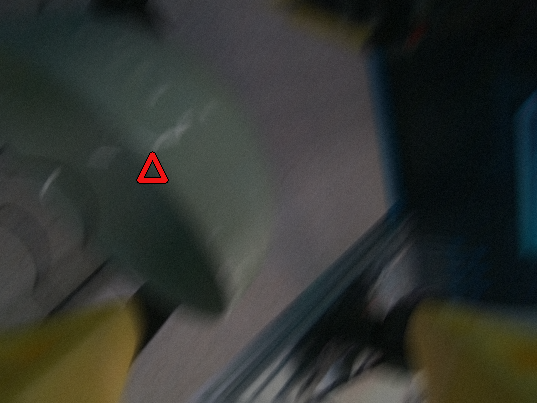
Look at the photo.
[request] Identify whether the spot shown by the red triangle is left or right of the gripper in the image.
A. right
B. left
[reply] B.
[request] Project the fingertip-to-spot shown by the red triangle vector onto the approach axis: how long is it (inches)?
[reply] 0.8 inches.
